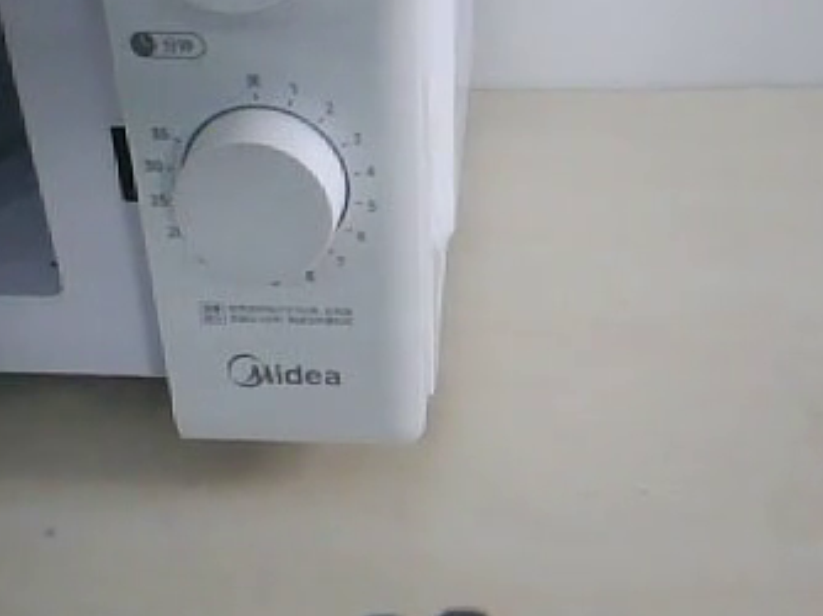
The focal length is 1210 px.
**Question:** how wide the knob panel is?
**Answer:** The knob panel: about 4.5 centimetres.

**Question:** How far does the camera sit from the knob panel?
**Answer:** Looks like 31.9 centimetres.

